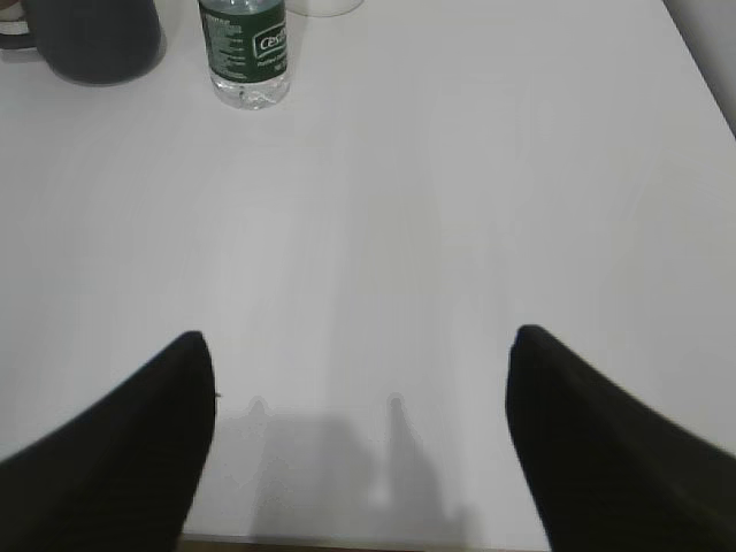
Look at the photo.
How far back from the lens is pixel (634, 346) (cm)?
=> 32.0
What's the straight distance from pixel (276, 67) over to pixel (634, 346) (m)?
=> 0.288
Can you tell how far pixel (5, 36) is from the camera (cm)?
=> 40.4
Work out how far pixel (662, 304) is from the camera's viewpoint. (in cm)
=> 33.8
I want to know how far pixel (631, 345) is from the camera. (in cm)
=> 32.1
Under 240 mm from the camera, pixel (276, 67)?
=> no
